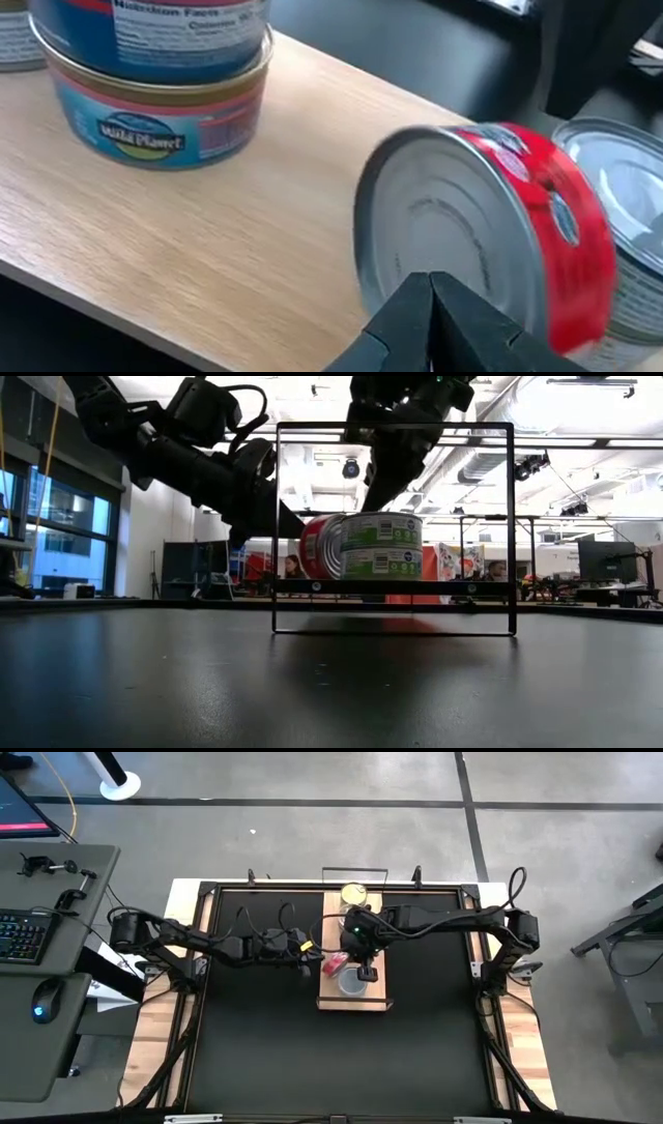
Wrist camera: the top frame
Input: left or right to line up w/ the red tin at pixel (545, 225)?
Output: Right
